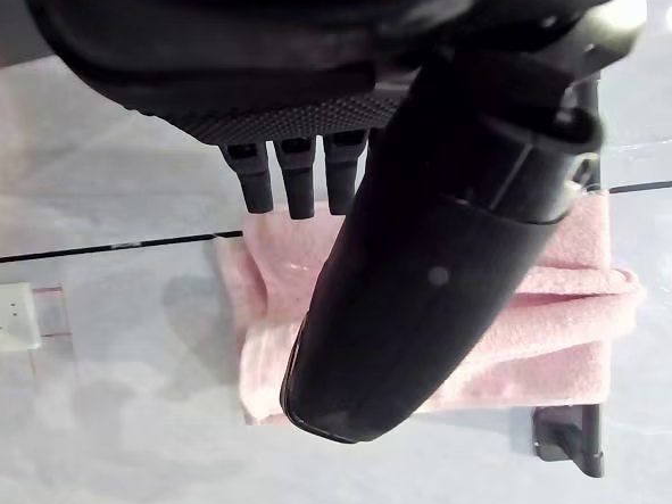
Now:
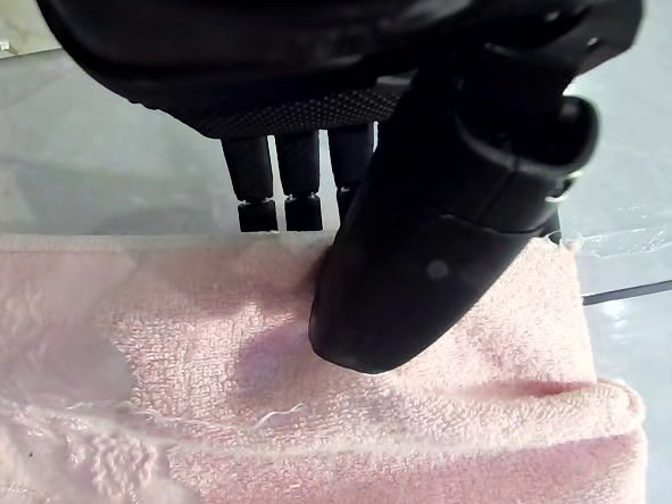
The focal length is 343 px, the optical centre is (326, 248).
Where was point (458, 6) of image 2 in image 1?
on the gripper
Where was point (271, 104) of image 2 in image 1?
on the gripper
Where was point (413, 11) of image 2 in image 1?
on the gripper
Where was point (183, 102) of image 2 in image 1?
on the gripper
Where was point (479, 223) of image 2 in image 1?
on the gripper
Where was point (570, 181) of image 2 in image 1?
on the gripper
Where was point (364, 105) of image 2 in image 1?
on the gripper
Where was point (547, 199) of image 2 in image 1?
on the gripper
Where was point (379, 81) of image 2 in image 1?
on the gripper
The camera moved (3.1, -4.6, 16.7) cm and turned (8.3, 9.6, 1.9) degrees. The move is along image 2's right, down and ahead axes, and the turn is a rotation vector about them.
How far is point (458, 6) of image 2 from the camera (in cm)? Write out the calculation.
Same point in image 1: it moves with the camera, so can't triangulate
Depth by eye ≈ 4.1 cm
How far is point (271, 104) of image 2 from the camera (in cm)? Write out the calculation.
Same point in image 1: it moves with the camera, so can't triangulate
Depth by eye ≈ 6.4 cm
